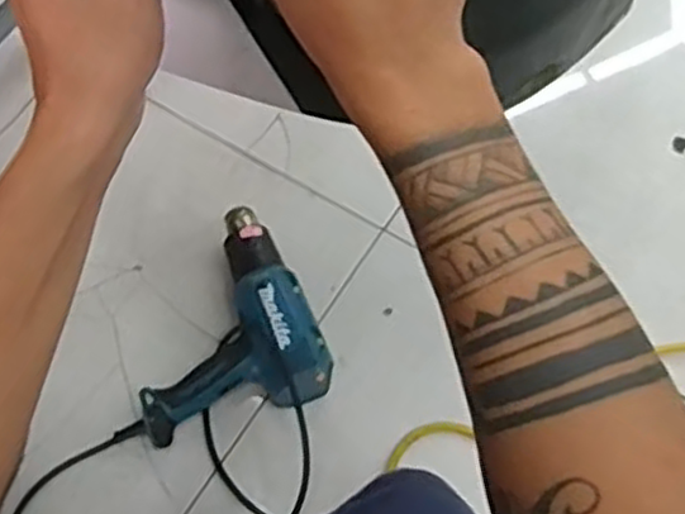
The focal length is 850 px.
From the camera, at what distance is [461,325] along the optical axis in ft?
0.936

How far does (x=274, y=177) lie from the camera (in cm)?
105.2

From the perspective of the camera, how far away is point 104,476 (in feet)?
2.878

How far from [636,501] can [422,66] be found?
0.154 metres

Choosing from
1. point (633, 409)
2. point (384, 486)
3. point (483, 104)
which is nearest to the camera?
point (633, 409)

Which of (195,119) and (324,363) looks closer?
(324,363)

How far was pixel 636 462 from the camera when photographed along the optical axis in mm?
252

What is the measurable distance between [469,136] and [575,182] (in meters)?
0.818

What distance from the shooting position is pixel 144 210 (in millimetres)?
1018

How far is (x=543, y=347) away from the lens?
0.882 ft

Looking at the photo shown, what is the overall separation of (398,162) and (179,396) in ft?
2.130

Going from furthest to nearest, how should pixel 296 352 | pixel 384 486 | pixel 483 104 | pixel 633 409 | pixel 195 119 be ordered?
pixel 195 119
pixel 296 352
pixel 384 486
pixel 483 104
pixel 633 409

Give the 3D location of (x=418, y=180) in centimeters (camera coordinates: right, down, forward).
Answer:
(2.5, -2.6, 29.0)

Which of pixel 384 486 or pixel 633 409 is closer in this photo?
pixel 633 409

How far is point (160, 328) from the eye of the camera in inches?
37.87

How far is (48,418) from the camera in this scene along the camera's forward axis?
0.901 m

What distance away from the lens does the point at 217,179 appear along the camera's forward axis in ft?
3.418

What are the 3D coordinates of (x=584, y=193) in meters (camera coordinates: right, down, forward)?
(0.294, -0.079, 1.068)

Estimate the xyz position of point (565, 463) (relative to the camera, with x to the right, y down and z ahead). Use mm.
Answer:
(65, 61, 258)

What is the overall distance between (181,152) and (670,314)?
0.598 meters

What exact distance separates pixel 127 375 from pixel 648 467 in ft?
2.476

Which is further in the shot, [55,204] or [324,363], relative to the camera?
[324,363]

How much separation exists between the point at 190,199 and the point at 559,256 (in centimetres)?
79.5
